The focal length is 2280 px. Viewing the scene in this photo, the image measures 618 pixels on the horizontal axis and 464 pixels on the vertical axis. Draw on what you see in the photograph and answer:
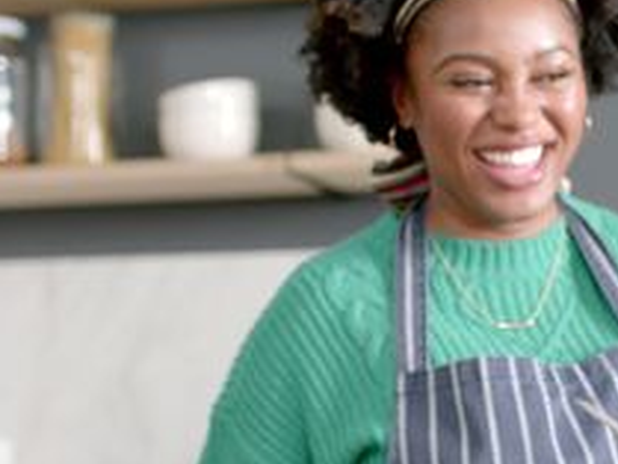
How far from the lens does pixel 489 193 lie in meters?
1.87

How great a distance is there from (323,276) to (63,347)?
186cm

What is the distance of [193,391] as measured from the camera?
3.62 metres

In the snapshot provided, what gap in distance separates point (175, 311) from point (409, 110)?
1727mm

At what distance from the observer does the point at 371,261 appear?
1924mm

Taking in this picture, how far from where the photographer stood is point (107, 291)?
3684mm

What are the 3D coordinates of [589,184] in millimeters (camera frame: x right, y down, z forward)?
(427, -73, 3454)

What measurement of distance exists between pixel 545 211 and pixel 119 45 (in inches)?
73.7

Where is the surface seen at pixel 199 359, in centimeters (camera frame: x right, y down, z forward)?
(-17, 20, 362)

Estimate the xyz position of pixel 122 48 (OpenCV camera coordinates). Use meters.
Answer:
(-0.30, -0.29, 3.71)

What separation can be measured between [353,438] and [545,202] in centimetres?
26

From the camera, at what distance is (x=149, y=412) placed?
3.65 m

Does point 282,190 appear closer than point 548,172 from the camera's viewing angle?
No

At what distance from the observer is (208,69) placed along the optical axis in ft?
12.0

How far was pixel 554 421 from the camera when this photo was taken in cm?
183

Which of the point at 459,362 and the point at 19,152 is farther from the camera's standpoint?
the point at 19,152

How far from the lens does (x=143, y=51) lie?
3696 millimetres

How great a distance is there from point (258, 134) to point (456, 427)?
1.81 meters

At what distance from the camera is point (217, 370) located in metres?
3.61

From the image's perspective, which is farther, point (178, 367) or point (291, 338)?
point (178, 367)

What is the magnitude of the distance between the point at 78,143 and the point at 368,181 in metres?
0.46
